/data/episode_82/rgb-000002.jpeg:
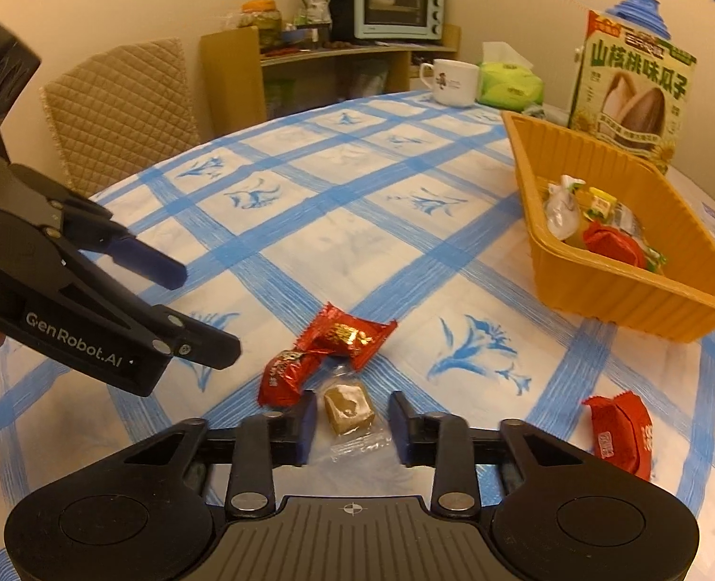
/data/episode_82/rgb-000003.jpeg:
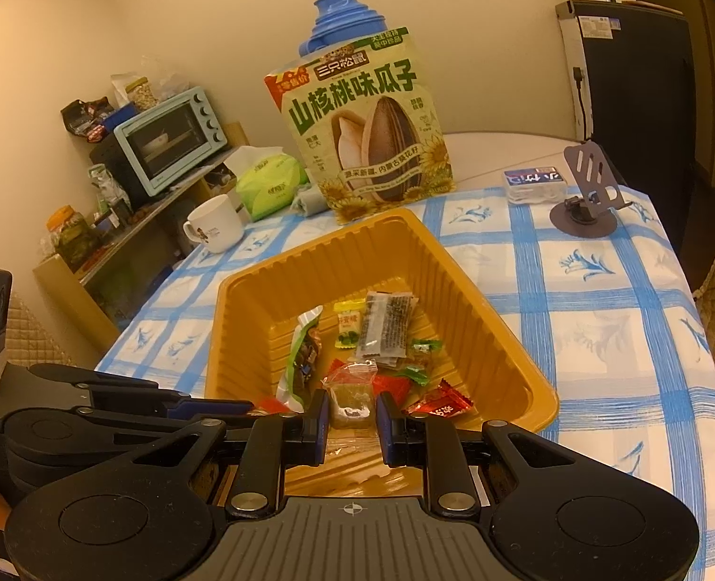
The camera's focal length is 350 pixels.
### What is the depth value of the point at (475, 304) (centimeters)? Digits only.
22.9

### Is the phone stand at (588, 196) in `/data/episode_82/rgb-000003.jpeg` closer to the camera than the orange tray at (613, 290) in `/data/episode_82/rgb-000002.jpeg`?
no

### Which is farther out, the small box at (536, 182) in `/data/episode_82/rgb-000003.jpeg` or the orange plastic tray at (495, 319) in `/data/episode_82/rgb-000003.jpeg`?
small box

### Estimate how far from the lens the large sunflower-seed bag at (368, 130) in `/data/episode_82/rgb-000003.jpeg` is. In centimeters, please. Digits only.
44.1

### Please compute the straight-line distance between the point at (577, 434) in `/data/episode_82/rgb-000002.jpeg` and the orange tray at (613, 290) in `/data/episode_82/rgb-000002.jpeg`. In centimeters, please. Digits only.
9.0

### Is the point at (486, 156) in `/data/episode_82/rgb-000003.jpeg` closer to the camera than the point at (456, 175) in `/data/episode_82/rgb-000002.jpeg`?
no

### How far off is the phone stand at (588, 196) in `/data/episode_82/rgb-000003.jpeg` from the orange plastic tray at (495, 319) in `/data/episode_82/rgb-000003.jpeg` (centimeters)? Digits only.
22.3

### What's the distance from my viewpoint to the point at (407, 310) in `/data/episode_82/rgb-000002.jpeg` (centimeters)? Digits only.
21.6

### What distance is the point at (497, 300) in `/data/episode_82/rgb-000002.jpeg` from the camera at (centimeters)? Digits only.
22.2

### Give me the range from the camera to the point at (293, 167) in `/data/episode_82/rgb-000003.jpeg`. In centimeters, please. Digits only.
64.2

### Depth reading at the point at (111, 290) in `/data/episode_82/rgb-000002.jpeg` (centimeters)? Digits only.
9.9

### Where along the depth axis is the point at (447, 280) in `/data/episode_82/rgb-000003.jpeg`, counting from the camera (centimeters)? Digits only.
26.4

